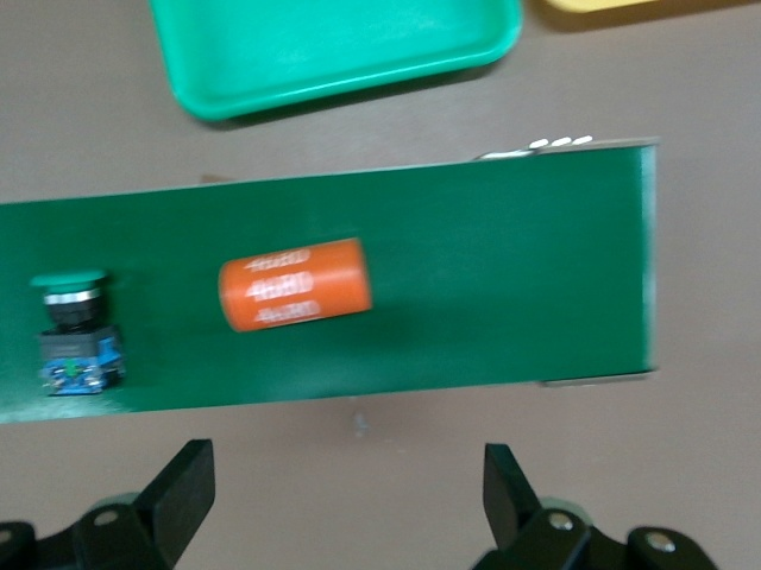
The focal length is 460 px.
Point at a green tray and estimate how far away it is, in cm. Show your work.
Location: (511, 266)
Edges: (318, 176), (336, 395)
Size in the image = √((336 - 318)² + (395 - 176)²) = 220 px
True size ≈ 14.5 cm
Distance from the camera = focal length · true size / size in the image = 460 · 14.5 / 220 = 30.3 cm
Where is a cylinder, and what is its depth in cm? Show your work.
Location: (313, 282)
Edges: (220, 299), (366, 273)
Size in the image = √((366 - 220)² + (299 - 273)²) = 148 px
True size ≈ 8.4 cm
Distance from the camera = focal length · true size / size in the image = 460 · 8.4 / 148 = 26.1 cm
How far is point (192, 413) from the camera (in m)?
0.390
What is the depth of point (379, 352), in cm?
30.8
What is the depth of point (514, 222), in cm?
29.7
